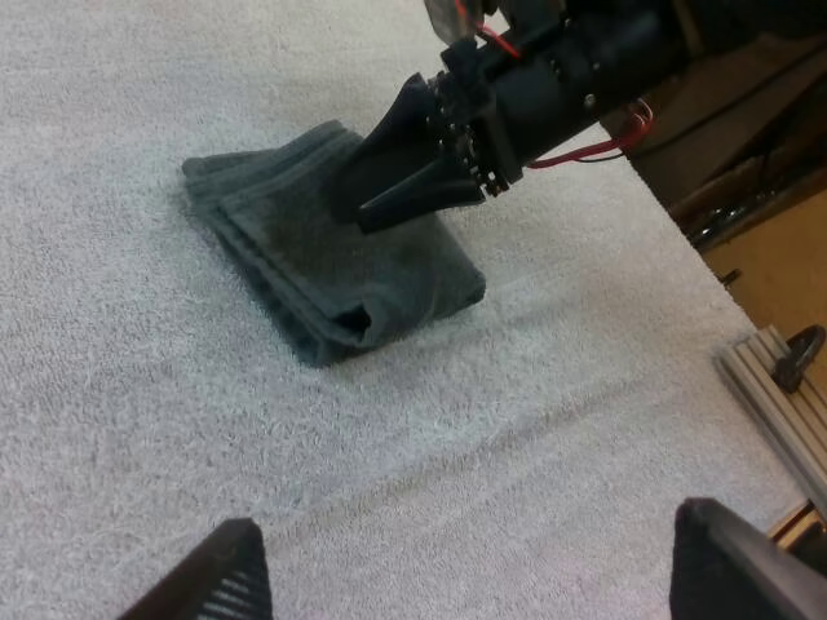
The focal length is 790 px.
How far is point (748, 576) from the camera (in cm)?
7.5
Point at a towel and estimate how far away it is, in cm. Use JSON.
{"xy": [343, 291], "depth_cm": 40.4}
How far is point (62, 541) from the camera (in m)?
0.29
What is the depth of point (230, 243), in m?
0.39
